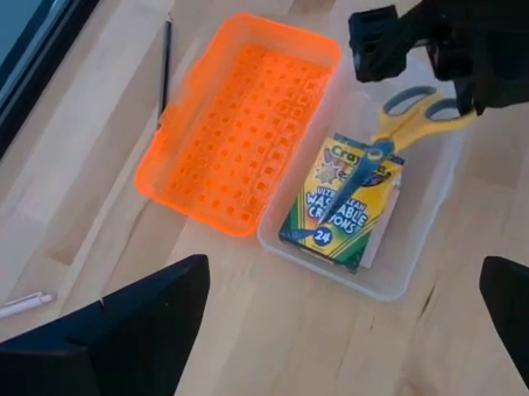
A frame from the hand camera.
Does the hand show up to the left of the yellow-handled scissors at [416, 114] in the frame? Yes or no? Yes
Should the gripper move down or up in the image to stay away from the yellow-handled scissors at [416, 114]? Down
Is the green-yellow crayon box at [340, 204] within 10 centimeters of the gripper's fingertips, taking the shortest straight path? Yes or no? No
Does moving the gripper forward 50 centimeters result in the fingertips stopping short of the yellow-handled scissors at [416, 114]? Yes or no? No
